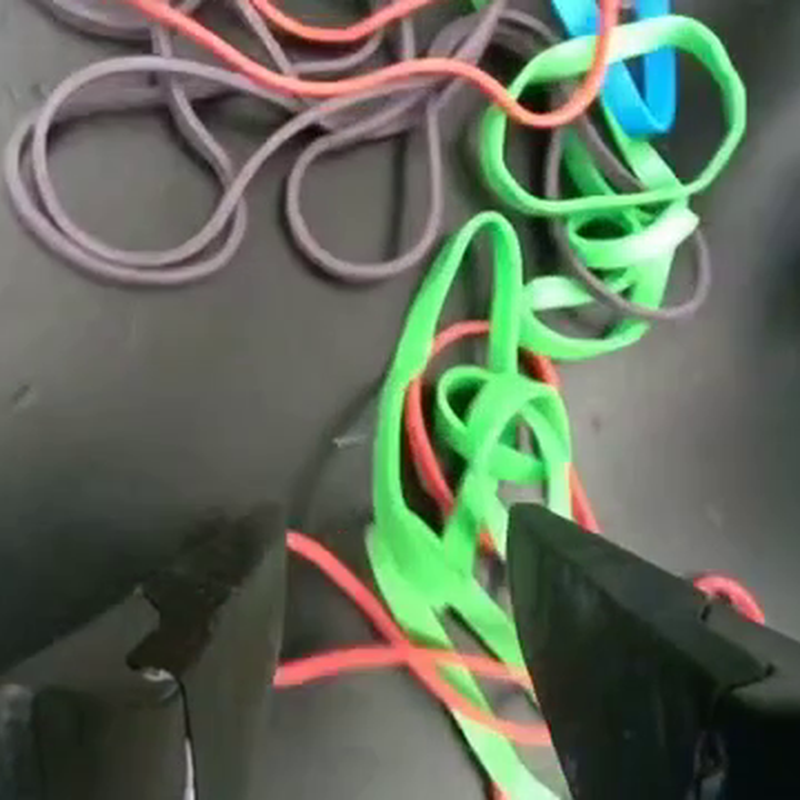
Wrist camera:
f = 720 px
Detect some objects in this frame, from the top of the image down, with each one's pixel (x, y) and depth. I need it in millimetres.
- green rubber band: [565, 61]; 143 mm
- blue rubber band: [652, 110]; 160 mm
- red rubber band: [430, 472]; 127 mm
- green rubber band: [423, 576]; 119 mm
- red rubber band: [714, 585]; 161 mm

